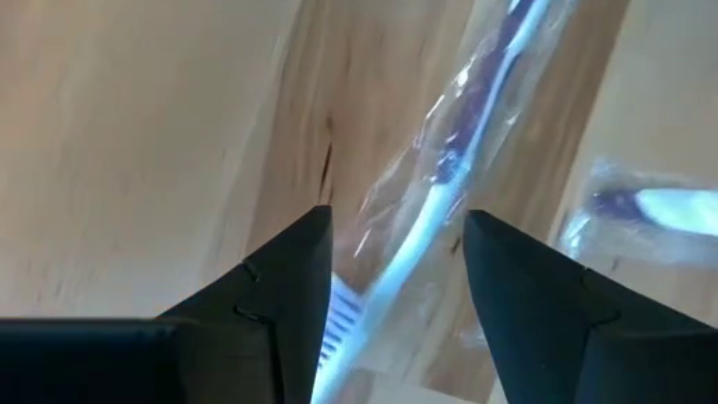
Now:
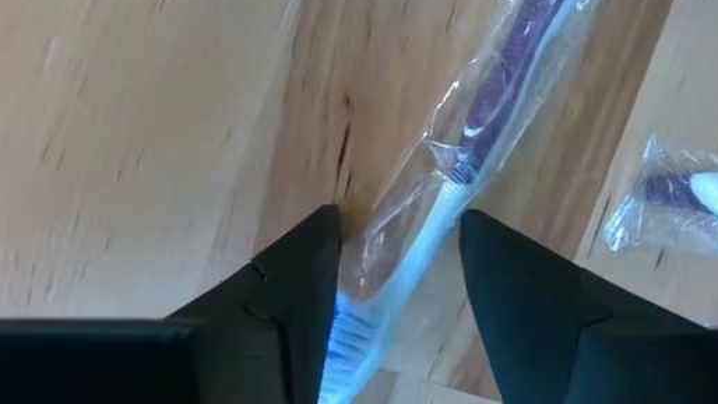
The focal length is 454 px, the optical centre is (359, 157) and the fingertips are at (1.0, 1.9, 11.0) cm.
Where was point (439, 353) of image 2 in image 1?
[414, 354]
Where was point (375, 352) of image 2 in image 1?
[356, 352]
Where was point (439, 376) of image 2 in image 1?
[414, 376]
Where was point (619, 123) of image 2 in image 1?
[574, 142]
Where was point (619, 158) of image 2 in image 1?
[575, 174]
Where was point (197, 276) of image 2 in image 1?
[195, 282]
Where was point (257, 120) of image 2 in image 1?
[252, 144]
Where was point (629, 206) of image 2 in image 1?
[582, 218]
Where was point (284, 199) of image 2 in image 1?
[273, 212]
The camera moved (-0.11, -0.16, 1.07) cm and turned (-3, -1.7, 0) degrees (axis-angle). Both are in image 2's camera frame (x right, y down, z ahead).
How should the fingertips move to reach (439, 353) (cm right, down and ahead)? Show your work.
Same point in image 1: (414, 354)
Lens distortion: small
Without the rotation = (414, 354) rotated by (3, 1.7, 0) degrees = (426, 327)
Shift in y = 327 - 353 = -26 px
Pixels from centre = 327 - 157 = 170 px
Depth = (focal length · move down - pixels from centre · move ahead) / shift = (454 · (-0.16) - 170 · 1.07) / (-26) = (-72.64 - 181.9) / (-26) = -254.54 / (-26) = 9.8 cm
Right of the camera = (x - centre x) · depth / focal length = (439 - 359) · 9.8 / 454 = 1.7 cm
Down from the camera = (y - centre y) · depth / focal length = (353 - 157) · 9.8 / 454 = 4.2 cm
Offset = (right, down, depth) - fingertips = (1.7, 4.2, 9.8) - (1.0, 1.9, 11.0) = (0.7, 2.3, -1.2) cm
If I closed now, would that point be between the fingertips? no
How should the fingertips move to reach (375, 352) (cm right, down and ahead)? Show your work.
Same point in image 1: (356, 352)
Lens distortion: small
Without the rotation = (356, 352) rotated by (3, 1.7, 0) degrees = (369, 324)
Shift in y = 324 - 352 = -28 px
Pixels from centre = 324 - 157 = 167 px
Depth = (focal length · move down - pixels from centre · move ahead) / shift = (454 · (-0.16) - 167 · 1.07) / (-28) = (-72.64 - 178.69) / (-28) = -251.33 / (-28) = 9.0 cm
Right of the camera = (x - centre x) · depth / focal length = (375 - 359) · 9.0 / 454 = 0.3 cm
Down from the camera = (y - centre y) · depth / focal length = (352 - 157) · 9.0 / 454 = 3.9 cm
Offset = (right, down, depth) - fingertips = (0.3, 3.9, 9.0) - (1.0, 1.9, 11.0) = (-0.7, 2.0, -2.0) cm
If I closed now, would that point be between the fingertips? maybe
